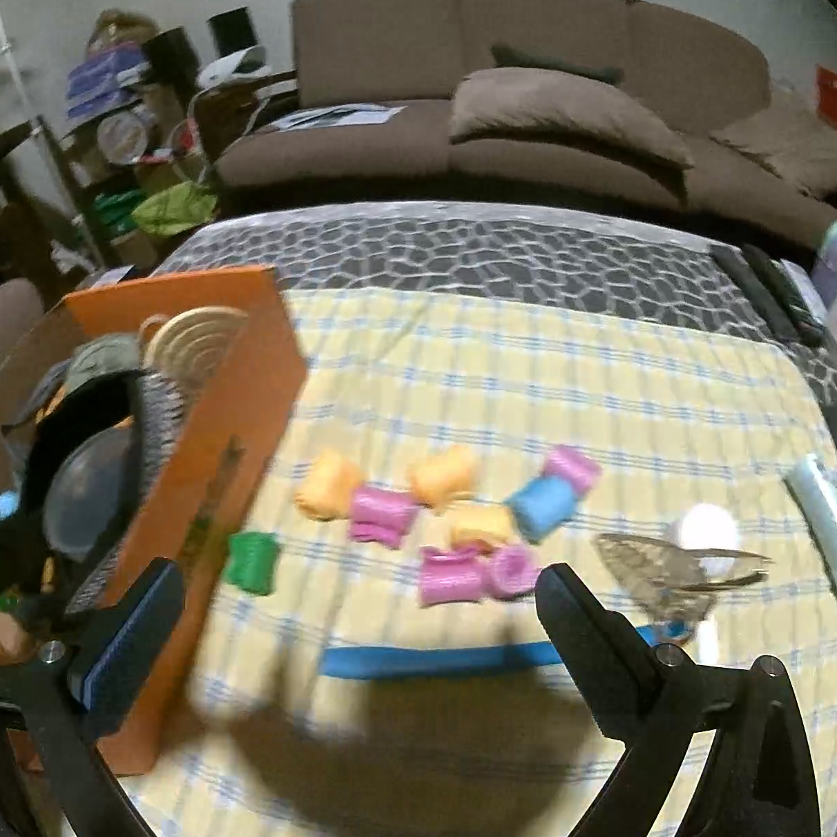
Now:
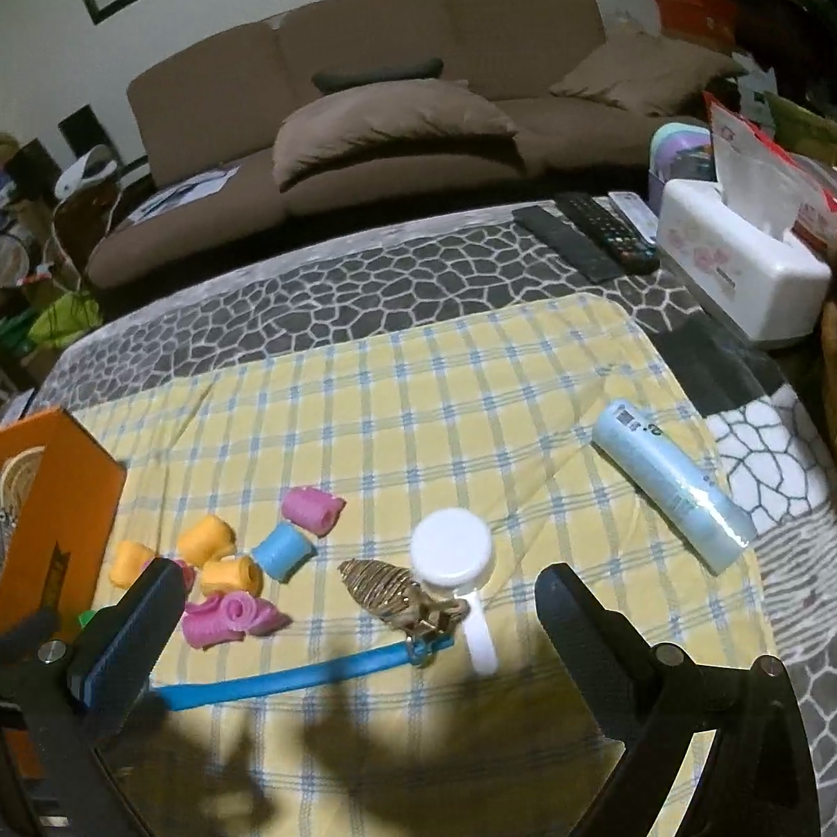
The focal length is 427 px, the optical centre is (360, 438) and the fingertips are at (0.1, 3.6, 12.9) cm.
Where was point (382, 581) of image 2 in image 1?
[644, 560]
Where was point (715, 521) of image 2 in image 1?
out of view
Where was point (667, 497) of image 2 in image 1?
[834, 543]
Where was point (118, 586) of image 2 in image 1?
[305, 508]
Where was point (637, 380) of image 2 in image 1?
[812, 439]
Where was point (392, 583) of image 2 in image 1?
[655, 565]
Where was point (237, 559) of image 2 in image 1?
[493, 506]
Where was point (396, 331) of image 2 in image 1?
[626, 319]
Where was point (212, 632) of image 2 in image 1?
[469, 589]
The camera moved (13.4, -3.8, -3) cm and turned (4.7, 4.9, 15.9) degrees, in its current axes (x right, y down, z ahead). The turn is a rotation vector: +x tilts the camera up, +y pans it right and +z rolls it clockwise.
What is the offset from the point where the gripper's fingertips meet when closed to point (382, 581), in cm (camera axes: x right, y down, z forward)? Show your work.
Same point in image 1: (644, 560)
Lens distortion: too large to triangulate
Depth by eye ≈ 21.8 cm
Right of the camera ≈ 1.1 cm
Down from the camera ≈ 7.6 cm
From the fingertips = (right, down, depth) - fingertips = (1.1, 7.6, 21.8) - (0.1, 3.6, 12.9) = (1.0, 4.0, 8.9) cm
Between the fingers? no
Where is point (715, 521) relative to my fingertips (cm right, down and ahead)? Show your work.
Same point in image 1: out of view, so can't triangulate
Depth by eye ≈ 16.1 cm
Right of the camera ≈ 18.4 cm
Down from the camera ≈ 4.3 cm
From the fingertips = (right, down, depth) - fingertips = (18.4, 4.3, 16.1) - (0.1, 3.6, 12.9) = (18.3, 0.7, 3.2) cm
Between the fingers? no
